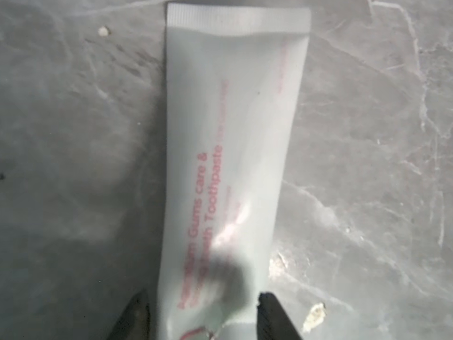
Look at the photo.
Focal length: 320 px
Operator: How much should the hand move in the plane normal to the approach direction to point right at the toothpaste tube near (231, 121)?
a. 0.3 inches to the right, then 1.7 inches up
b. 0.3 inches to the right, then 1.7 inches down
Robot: a
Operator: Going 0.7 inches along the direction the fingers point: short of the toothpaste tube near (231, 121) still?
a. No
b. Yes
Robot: b
